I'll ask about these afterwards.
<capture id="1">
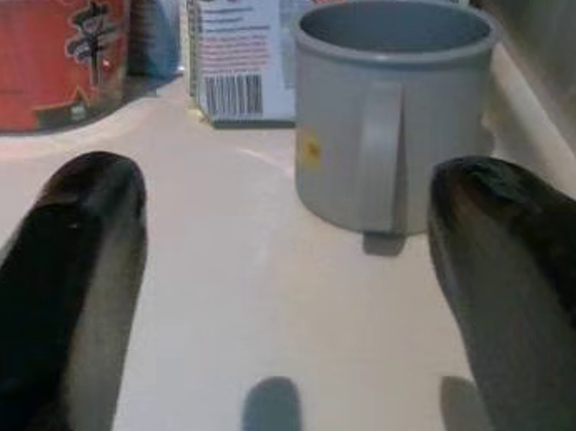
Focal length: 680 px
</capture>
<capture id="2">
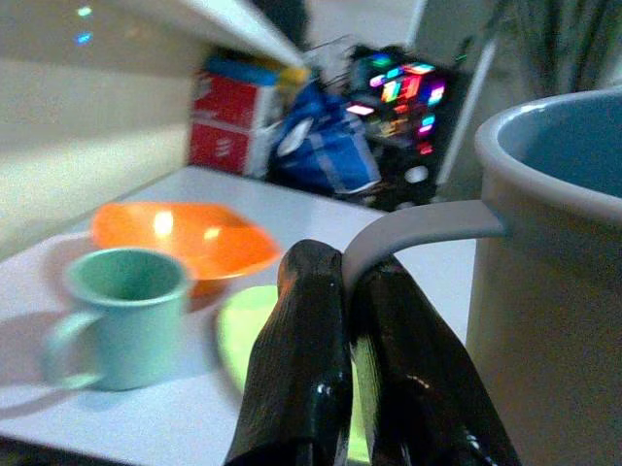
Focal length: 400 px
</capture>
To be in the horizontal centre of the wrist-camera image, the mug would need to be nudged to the right.
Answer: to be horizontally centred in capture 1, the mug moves left.
